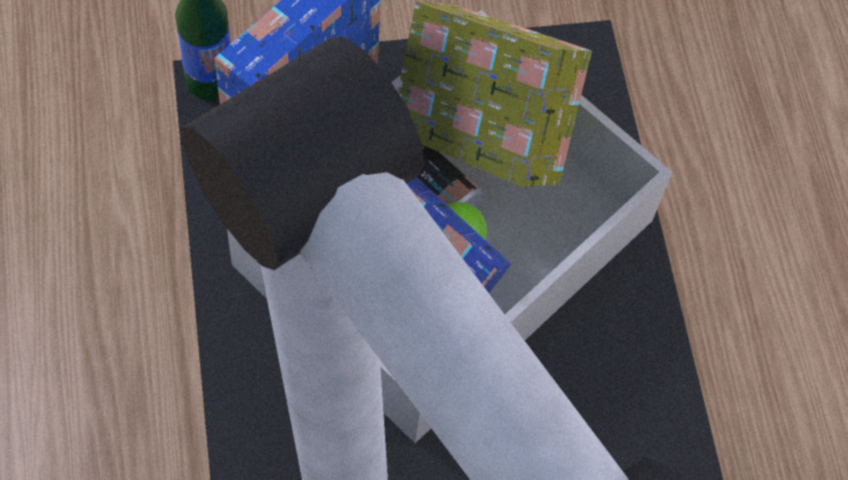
the box at <492, 92> depth from viewpoint: 1.62 m.
viewer distance to the spot at pixel <566, 224>: 1.77 m.
the box at <492, 92>–the spot at pixel <566, 224> distance: 0.23 m.
